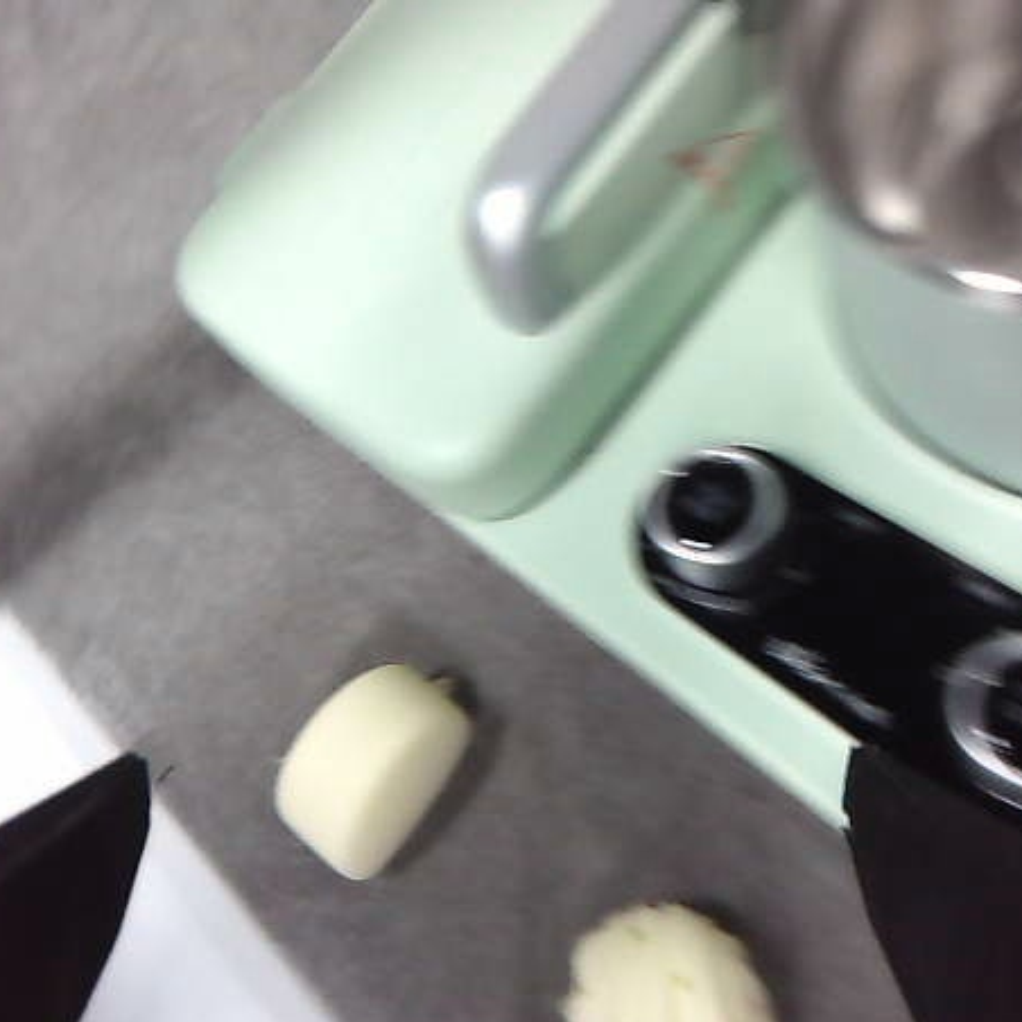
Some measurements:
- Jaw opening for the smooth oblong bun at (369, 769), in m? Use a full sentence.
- The true width of the smooth oblong bun at (369, 769) is 0.064 meters.
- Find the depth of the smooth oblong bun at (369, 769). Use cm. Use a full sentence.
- The smooth oblong bun at (369, 769) sits 30.5 centimeters from the camera.
